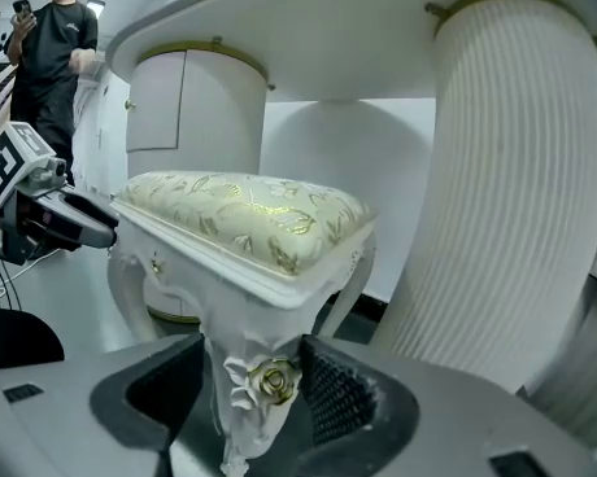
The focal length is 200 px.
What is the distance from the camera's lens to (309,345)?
0.10 m

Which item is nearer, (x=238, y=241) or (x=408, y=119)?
(x=238, y=241)

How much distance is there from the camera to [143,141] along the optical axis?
0.32 m

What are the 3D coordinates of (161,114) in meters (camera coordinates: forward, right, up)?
(0.303, -0.272, 0.264)

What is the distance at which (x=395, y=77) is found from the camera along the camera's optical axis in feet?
1.26

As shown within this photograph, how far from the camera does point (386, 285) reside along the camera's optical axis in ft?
2.19

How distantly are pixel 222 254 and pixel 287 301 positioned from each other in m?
0.04

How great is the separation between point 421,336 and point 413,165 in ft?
1.62

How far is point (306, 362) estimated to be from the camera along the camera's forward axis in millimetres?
97

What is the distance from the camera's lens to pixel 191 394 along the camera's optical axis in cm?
8.1

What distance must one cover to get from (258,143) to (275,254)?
0.52 meters

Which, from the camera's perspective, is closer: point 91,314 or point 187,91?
point 187,91

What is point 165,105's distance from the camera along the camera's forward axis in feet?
0.98

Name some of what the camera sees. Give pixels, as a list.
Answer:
- person (55, 35)

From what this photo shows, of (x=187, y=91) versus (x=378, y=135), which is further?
(x=378, y=135)

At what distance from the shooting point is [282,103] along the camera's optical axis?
27.13 inches

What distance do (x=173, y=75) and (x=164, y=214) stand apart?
40.2 centimetres

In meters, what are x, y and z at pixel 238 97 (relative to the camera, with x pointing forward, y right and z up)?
(0.376, -0.124, 0.324)
